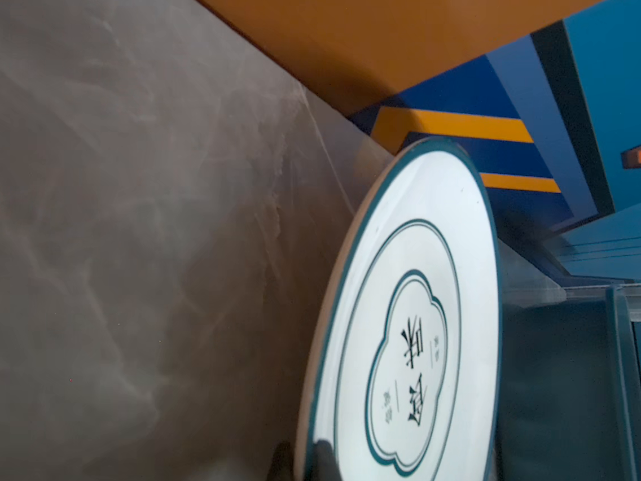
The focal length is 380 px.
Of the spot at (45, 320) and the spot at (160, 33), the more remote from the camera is the spot at (160, 33).
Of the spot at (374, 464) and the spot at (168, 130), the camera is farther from the spot at (374, 464).
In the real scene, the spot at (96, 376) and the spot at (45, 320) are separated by 1.5 cm, point to point.
